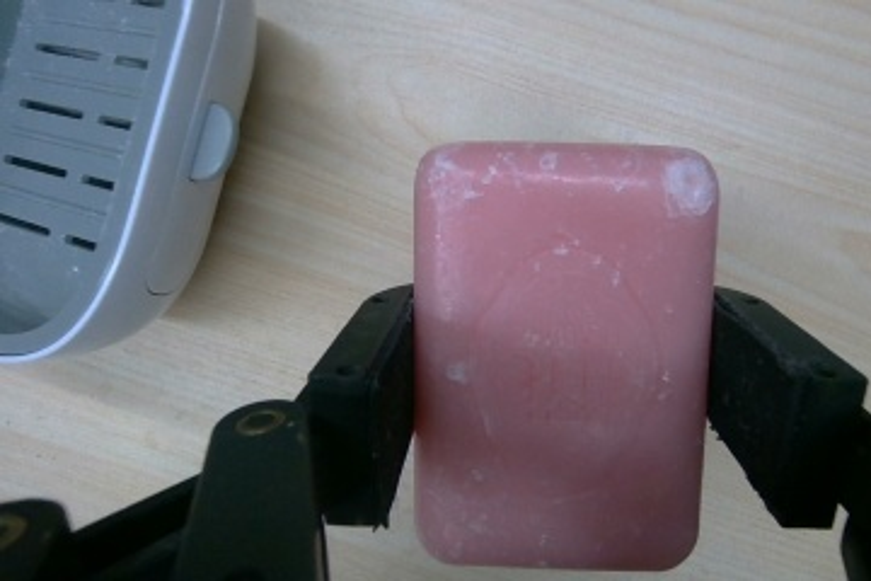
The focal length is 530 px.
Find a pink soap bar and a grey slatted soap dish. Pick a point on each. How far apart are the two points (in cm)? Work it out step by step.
Pink soap bar: pixel (567, 228), depth ≈ 8.2 cm
Grey slatted soap dish: pixel (127, 71), depth ≈ 13.6 cm
Offset in the image plane ≈ 11.9 cm
Depth offset = 13.6 - 8.2 = 5.4 cm
Straight-line distance = sqrt(offset in the image plane^2 + depth offset^2) = sqrt(11.9^2 + 5.4^2) = 13.1 cm
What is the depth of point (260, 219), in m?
0.175
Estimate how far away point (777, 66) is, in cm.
17.3
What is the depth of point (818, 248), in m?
0.172
